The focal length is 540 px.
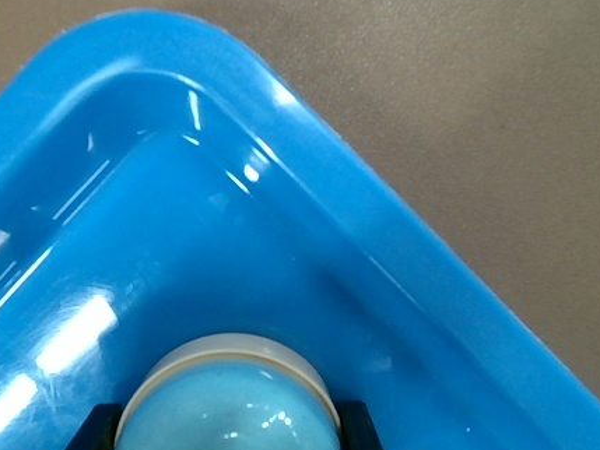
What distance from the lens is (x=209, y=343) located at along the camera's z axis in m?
0.141

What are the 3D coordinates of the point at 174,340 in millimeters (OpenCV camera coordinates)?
(-36, 33, 151)

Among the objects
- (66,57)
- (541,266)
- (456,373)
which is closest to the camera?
(66,57)

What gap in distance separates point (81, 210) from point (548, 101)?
0.131 metres

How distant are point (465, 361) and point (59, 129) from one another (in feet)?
0.351

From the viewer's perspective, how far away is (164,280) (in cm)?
14.9

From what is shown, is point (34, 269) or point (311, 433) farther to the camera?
point (34, 269)

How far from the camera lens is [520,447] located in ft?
0.496

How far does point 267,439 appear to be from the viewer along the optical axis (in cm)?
11.4

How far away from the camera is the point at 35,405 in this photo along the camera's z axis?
0.152 m

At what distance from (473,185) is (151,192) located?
0.291ft

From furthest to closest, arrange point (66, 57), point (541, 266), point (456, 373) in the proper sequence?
point (541, 266) → point (456, 373) → point (66, 57)

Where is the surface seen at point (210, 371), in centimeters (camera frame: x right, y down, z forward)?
(-2.0, 3.3, 12.0)

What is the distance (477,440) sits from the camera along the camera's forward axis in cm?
15.4

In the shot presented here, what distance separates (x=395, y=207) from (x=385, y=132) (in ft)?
0.119

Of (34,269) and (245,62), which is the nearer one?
(245,62)

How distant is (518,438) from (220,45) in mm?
119

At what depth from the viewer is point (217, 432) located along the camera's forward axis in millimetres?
112

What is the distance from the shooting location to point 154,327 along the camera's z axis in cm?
15.1

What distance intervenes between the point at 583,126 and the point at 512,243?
0.121 feet

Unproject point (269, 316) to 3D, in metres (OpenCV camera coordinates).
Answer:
(-0.009, 0.026, 0.151)

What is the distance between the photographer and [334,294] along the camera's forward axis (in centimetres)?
15.0

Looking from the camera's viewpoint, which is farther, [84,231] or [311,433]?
[84,231]
